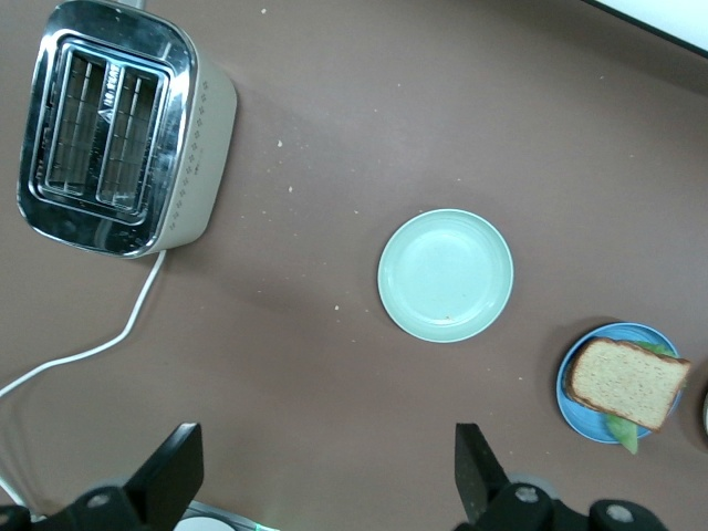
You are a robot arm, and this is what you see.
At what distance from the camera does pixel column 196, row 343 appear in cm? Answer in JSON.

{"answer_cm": 65.4}

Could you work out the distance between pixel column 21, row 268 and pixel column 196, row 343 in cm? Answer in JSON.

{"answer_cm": 27.7}

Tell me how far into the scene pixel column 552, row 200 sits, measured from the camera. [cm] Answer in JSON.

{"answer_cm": 63.3}

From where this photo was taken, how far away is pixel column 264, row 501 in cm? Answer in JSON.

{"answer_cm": 70.2}

